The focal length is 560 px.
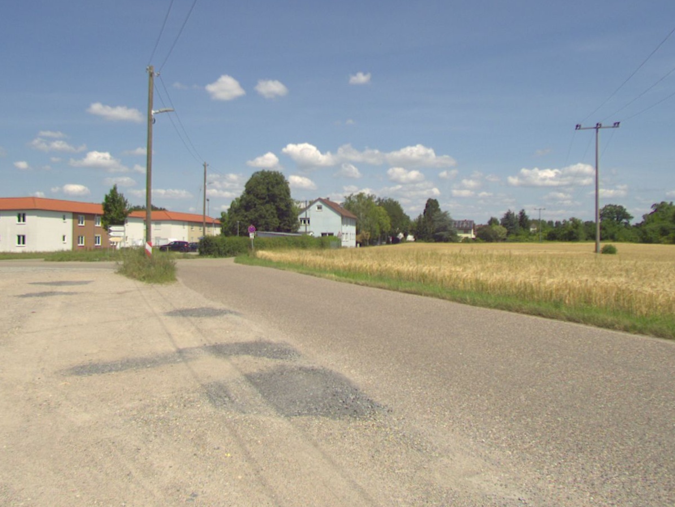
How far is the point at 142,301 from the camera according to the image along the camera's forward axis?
13.5 meters

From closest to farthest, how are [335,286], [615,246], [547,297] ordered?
1. [547,297]
2. [335,286]
3. [615,246]

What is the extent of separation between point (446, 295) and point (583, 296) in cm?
280

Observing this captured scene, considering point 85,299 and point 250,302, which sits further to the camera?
point 85,299

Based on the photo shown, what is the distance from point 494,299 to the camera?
11.5 metres

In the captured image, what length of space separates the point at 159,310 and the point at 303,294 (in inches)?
151

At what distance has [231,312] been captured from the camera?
10808 millimetres

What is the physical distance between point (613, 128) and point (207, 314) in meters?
56.2

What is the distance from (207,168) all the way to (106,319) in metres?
47.5

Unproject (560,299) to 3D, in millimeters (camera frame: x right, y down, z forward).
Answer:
(4535, 913, 12080)

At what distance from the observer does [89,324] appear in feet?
31.4

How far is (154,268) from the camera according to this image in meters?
20.3

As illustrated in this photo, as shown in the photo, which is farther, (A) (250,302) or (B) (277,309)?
(A) (250,302)

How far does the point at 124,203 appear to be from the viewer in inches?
1968

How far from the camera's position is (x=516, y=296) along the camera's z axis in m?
12.9

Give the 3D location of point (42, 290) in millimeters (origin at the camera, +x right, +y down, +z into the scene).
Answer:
(-8937, 1103, 16458)

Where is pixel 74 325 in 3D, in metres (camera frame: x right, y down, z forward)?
(-4.56, 1.22, 9.51)

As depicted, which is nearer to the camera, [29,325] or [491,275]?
[29,325]

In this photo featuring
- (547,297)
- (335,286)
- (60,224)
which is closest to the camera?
(547,297)

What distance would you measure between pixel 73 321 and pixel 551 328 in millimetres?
8094

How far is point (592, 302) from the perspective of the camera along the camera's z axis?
37.1ft

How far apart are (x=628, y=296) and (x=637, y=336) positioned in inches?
120

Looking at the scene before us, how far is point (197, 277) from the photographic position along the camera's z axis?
830 inches
